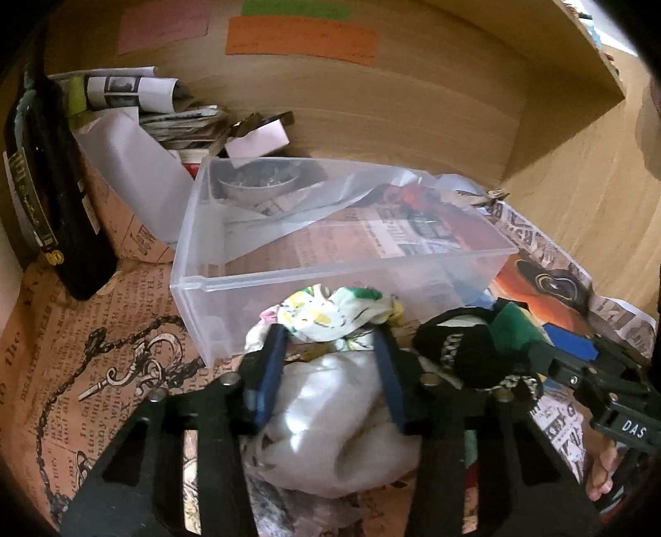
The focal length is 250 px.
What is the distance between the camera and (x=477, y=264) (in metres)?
0.174

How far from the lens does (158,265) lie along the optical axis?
7.55 inches

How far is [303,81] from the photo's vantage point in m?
0.275

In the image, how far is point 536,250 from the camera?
1.129 feet

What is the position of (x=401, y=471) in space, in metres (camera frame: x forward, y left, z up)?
(0.069, -0.026, -0.076)

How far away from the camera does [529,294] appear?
0.810ft

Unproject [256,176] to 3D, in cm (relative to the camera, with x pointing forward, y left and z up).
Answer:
(24.1, 7.6, 9.3)

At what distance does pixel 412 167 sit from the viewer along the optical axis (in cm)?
39.0

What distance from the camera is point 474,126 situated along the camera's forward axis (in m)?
0.342

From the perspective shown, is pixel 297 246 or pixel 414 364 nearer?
pixel 414 364

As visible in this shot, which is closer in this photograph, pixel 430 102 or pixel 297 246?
pixel 297 246

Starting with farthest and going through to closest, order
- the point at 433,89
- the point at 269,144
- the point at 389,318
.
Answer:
1. the point at 433,89
2. the point at 269,144
3. the point at 389,318

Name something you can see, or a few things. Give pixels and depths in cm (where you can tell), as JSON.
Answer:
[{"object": "dark bottle", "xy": [54, 181]}, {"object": "floral cloth", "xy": [326, 314], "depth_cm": 10.4}, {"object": "clear plastic bin", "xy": [289, 280]}, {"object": "small box", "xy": [256, 140], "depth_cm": 25.7}]

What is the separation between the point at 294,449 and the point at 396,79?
413mm

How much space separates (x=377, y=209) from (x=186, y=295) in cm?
28.4

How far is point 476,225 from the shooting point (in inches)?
8.80

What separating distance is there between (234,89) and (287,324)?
1.071 ft

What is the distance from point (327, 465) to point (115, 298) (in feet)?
0.708
